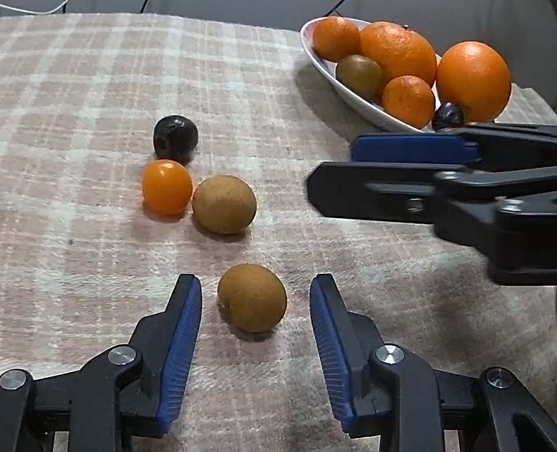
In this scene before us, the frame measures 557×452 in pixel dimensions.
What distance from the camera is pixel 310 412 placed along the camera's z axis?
132mm

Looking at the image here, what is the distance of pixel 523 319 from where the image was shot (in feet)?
0.613

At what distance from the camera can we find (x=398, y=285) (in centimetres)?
17.9

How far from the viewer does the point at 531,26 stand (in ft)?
1.754

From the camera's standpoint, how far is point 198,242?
16.6 centimetres

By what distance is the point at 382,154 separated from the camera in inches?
6.40

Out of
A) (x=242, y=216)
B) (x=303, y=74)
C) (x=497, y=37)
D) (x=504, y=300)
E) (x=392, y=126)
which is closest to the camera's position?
(x=242, y=216)

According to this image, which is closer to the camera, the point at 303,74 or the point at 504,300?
the point at 504,300

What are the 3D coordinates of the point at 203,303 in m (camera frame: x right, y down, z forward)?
(-0.030, 0.032, 0.149)

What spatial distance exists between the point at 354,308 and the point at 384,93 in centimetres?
15.6

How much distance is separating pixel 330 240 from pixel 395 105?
0.375 ft

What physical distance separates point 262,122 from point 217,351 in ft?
0.492

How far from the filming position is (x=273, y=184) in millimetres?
203

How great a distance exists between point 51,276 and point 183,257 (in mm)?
58

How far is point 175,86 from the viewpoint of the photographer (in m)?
0.233

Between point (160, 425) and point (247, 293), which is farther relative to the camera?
point (247, 293)

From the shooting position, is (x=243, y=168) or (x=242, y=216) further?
(x=243, y=168)

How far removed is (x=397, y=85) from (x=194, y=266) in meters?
0.180

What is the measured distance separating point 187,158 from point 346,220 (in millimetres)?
92

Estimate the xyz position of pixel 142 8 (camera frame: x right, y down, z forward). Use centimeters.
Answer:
(-18.1, -29.0, 41.7)

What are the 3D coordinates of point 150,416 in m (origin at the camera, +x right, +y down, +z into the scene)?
(-0.026, 0.040, 0.067)

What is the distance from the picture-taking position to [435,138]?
151 millimetres

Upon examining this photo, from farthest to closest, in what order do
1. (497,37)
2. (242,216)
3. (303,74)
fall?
1. (497,37)
2. (303,74)
3. (242,216)
